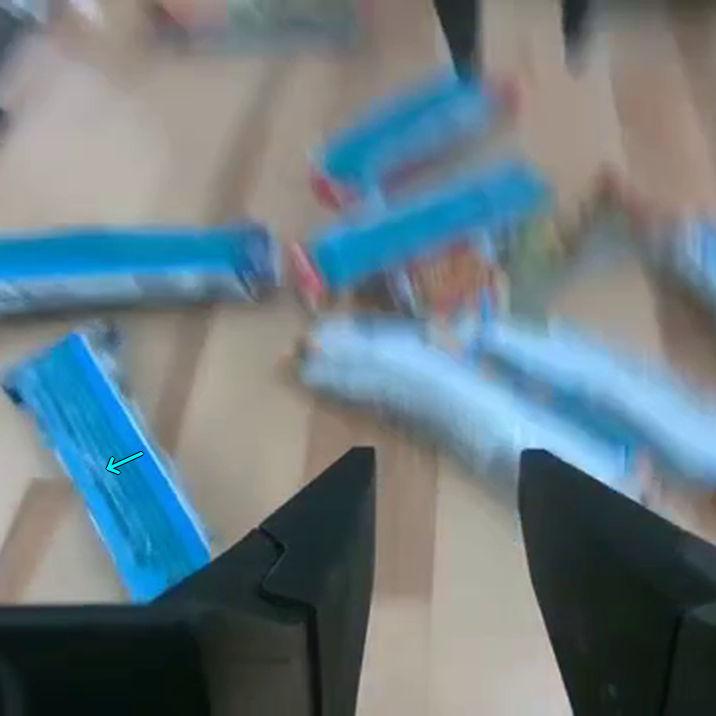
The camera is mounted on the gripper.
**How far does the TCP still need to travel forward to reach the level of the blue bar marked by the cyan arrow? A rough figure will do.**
3 inches

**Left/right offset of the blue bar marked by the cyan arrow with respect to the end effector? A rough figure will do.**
left 4 inches

